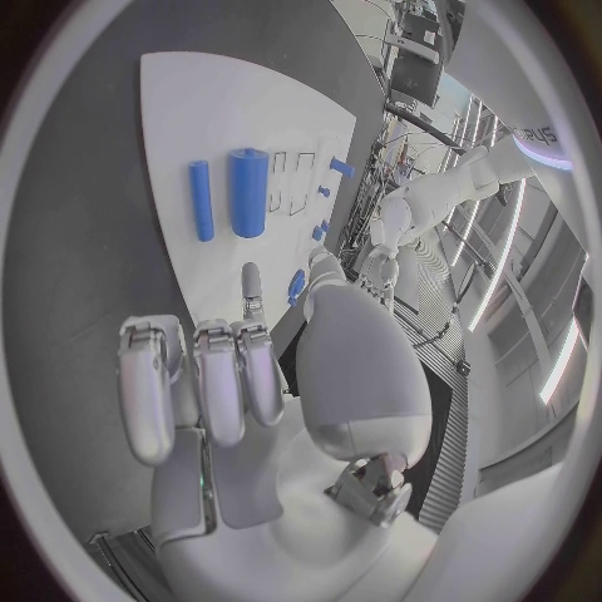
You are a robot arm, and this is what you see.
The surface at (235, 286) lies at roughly 209 millimetres from the camera.
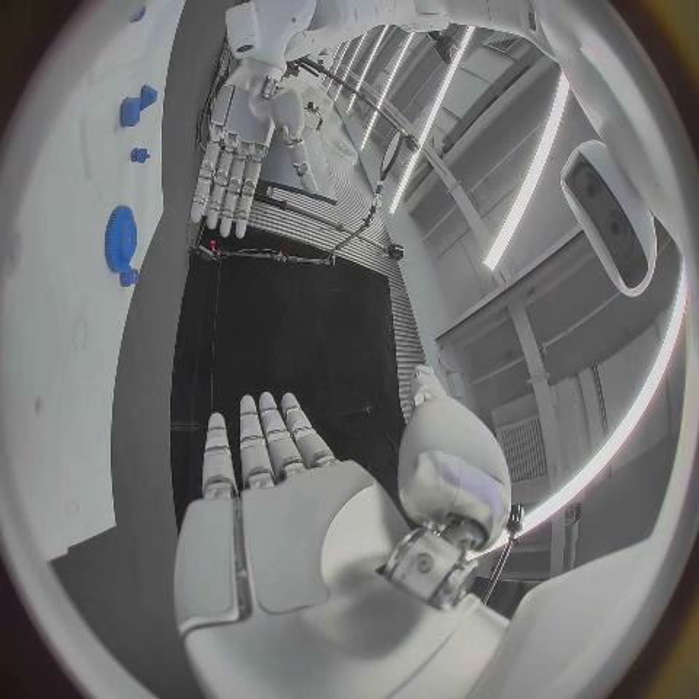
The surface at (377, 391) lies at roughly 1164 millimetres from the camera.
